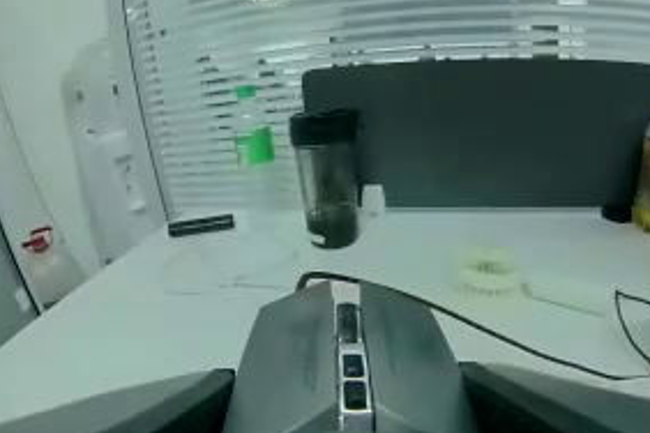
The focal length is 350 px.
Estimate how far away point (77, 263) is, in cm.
140.9
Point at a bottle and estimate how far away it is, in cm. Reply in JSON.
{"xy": [252, 134], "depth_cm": 51.9}
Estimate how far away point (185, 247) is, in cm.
53.6
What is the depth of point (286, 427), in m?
0.071
